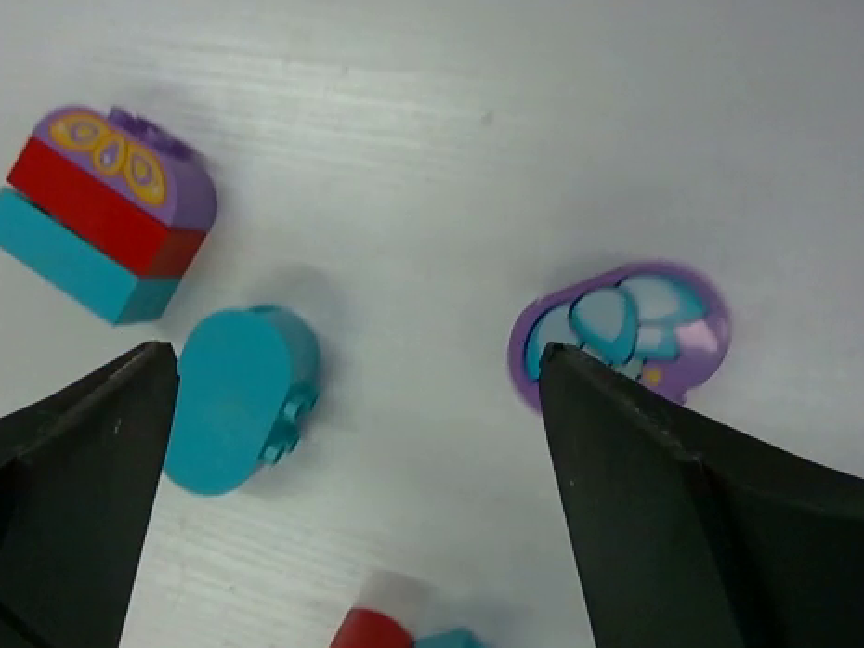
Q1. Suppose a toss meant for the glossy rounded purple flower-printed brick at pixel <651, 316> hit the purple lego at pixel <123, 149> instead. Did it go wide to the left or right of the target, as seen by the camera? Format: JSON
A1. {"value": "left"}

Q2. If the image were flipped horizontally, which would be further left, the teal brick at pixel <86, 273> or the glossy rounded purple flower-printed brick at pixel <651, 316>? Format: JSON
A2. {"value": "the glossy rounded purple flower-printed brick"}

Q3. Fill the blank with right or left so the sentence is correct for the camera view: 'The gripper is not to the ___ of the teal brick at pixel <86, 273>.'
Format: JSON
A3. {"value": "left"}

